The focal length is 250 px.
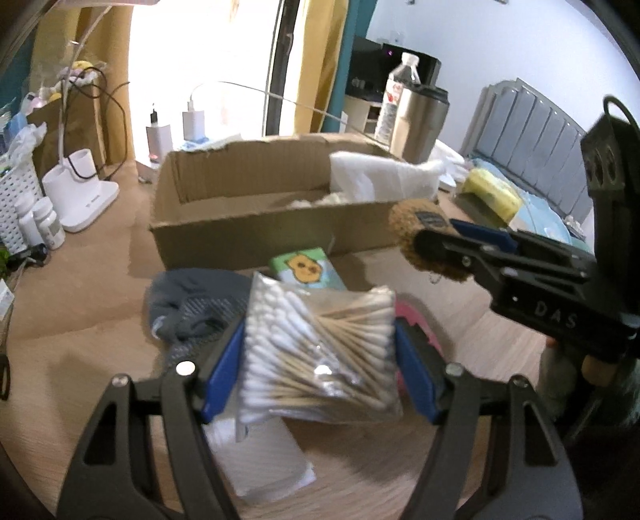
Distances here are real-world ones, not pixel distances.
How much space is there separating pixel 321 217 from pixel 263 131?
1.231m

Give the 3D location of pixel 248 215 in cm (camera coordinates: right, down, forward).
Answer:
(-4.6, -2.8, 15.6)

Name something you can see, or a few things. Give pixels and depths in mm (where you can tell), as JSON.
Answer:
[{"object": "white basket", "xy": [9, 209]}, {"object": "folded white cloth", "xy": [264, 460], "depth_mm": 101}, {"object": "green tissue pack", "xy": [308, 272], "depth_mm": 186}]

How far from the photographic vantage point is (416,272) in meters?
0.241

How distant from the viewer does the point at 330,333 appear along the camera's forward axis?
0.104 m

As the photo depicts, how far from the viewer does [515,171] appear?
60.33 inches

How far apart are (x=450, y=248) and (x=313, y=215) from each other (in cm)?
9.8

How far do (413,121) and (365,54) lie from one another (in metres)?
1.427

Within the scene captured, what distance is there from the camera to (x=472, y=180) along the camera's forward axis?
0.380 meters

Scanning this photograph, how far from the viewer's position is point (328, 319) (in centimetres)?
10.9

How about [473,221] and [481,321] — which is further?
[473,221]

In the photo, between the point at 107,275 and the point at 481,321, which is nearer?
the point at 107,275

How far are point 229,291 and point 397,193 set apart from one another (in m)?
0.172

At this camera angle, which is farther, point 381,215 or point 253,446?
point 381,215

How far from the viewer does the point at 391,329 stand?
107 mm

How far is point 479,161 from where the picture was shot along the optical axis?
1.467 meters

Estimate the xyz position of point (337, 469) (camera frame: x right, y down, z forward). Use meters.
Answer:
(0.012, 0.131, 0.111)

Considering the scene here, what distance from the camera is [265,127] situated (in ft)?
3.790
